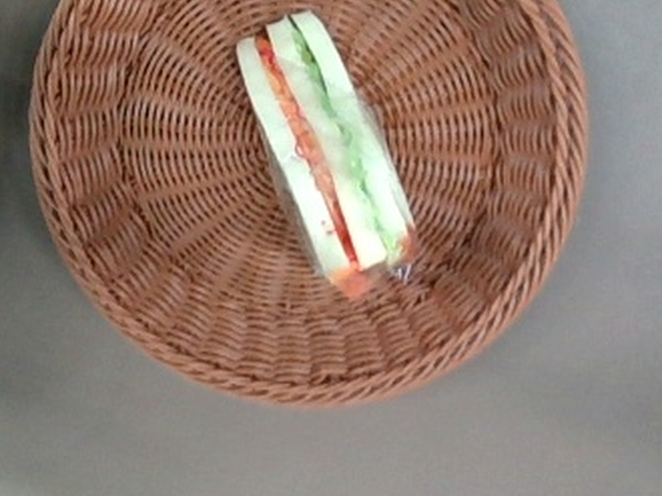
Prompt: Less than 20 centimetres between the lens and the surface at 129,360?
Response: No.

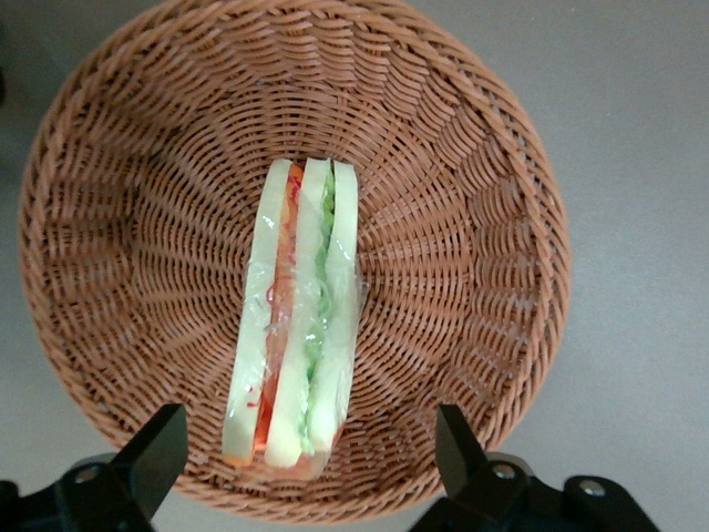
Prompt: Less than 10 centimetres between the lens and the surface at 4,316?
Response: No.

